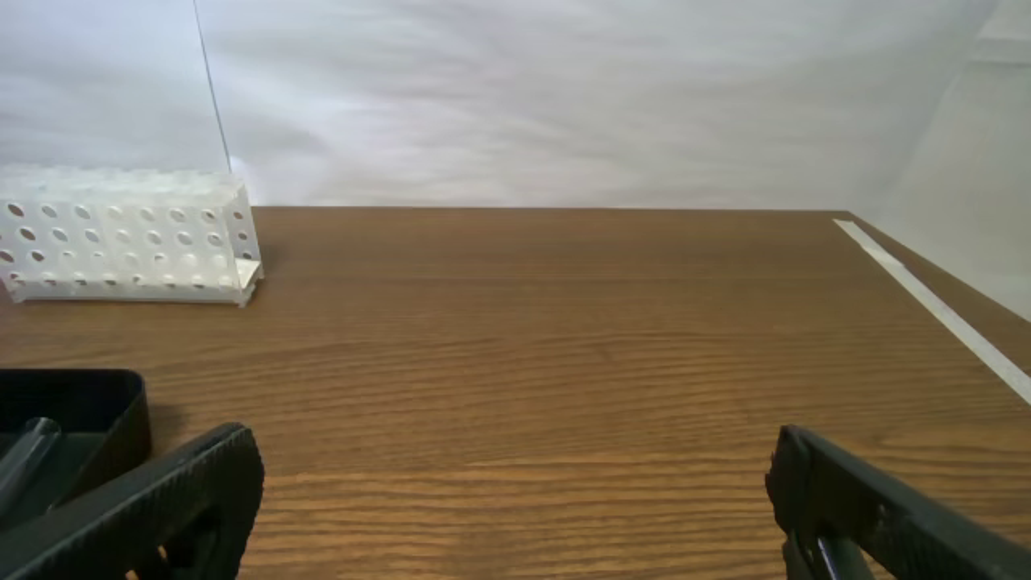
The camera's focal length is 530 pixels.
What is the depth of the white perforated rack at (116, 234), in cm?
43.0
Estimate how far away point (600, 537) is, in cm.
27.5
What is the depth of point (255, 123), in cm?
54.8
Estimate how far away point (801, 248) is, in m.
0.595
